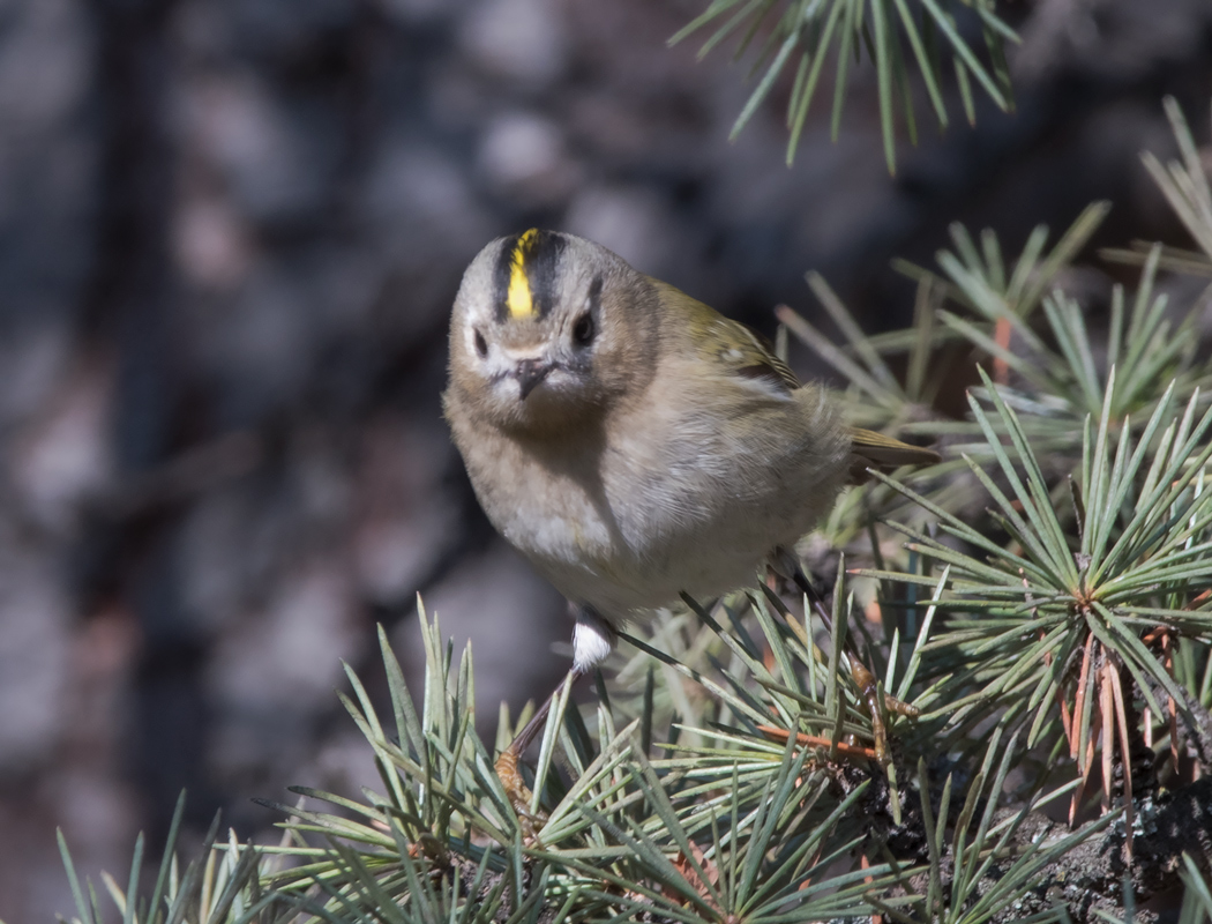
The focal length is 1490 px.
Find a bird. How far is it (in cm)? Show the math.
Pixel: (636, 437)
Edge pixels: (457, 300), (786, 553)
Apparent span = √((786 − 457)² + (553 − 300)²) = 415 px
Actual span ≈ 4.0 cm
Depth = focal length × actual span / apparent span = 1490 × 4.0 / 415 = 14.4 cm
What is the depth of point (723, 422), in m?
0.14
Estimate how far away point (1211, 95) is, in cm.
18.9
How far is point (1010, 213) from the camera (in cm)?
21.3
